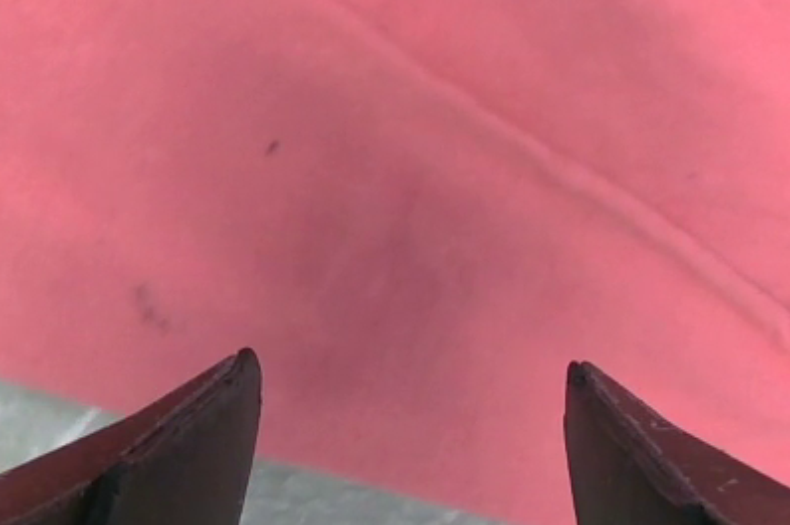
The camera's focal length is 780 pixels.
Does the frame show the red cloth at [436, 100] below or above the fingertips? above
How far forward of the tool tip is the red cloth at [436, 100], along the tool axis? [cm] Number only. 9.6
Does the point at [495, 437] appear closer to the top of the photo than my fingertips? no
